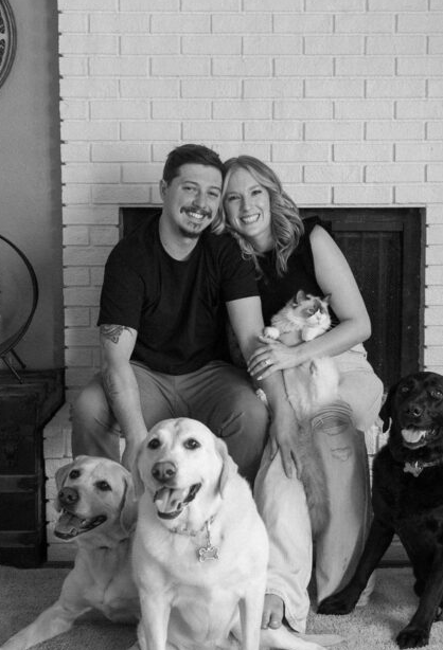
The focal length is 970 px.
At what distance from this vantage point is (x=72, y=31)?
3.34 m

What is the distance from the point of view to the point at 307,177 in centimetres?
339

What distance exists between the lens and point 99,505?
7.13 ft

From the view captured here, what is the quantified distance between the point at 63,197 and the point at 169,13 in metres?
0.73

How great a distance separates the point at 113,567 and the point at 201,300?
2.91 feet

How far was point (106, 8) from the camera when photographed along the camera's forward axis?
10.9 feet

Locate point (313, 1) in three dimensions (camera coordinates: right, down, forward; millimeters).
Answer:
(314, -1105, 3320)

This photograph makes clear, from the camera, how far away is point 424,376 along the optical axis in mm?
2380

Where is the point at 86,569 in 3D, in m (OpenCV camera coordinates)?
(-0.32, 0.57, 2.27)

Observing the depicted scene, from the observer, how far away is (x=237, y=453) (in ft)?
8.62

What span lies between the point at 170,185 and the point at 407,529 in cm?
115

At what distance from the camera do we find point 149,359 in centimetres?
283

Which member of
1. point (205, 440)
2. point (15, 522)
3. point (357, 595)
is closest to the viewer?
point (205, 440)

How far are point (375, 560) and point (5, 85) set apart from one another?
2.10m

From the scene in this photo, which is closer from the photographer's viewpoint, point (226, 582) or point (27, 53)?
point (226, 582)

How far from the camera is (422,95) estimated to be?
3360mm

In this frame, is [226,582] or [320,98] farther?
[320,98]

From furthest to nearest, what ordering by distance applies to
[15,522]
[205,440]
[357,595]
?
[15,522]
[357,595]
[205,440]

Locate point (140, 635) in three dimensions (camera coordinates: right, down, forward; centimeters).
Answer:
(-17, 66, 205)

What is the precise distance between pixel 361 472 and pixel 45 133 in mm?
1697

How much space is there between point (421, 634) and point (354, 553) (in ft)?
1.20

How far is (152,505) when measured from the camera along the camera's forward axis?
196 centimetres
